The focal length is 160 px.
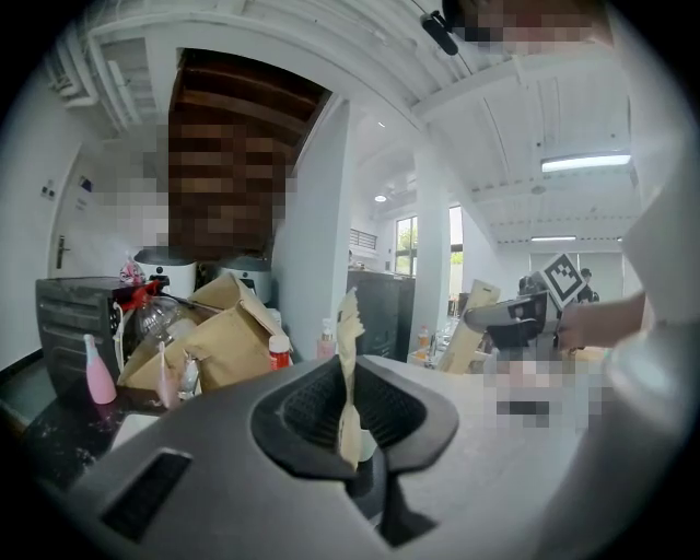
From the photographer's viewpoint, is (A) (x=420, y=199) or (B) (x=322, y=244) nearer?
(B) (x=322, y=244)

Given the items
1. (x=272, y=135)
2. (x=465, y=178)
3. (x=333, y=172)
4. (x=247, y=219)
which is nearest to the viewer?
(x=333, y=172)

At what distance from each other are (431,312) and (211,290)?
1.551 meters

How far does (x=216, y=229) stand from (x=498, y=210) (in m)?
4.964

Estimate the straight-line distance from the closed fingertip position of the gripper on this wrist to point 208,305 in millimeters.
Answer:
892

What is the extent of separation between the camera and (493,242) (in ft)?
13.691

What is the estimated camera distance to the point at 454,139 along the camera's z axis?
4.620 feet

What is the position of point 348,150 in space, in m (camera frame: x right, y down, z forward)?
(-0.007, -0.847, 0.940)

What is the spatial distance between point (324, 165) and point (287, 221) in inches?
37.60

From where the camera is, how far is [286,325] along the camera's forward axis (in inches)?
62.85

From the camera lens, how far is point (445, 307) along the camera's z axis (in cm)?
131.3

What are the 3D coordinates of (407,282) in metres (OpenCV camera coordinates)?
(0.546, 0.053, 1.499)

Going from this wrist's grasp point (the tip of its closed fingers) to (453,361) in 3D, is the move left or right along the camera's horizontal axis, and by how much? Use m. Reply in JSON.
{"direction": "right", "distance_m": 0.170}

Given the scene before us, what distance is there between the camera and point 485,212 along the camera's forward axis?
109.27 inches

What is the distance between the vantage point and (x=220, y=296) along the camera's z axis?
73.5 centimetres

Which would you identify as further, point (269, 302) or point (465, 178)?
point (465, 178)

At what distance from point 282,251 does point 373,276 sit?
129.1 cm

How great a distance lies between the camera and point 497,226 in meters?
3.424

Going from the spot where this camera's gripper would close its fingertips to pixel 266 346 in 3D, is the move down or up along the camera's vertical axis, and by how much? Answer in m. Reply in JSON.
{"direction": "down", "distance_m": 0.172}

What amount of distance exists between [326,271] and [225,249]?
1840 mm

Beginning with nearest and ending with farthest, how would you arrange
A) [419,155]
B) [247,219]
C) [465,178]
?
[419,155], [247,219], [465,178]

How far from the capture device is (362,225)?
5128 millimetres

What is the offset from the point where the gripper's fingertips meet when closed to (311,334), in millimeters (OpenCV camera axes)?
(-272, 341, 977)

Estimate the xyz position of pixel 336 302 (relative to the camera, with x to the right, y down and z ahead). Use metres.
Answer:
(-0.073, 0.142, 0.916)

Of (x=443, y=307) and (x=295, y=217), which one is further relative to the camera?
(x=295, y=217)

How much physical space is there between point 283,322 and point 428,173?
2131mm

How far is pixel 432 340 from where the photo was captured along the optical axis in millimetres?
1075
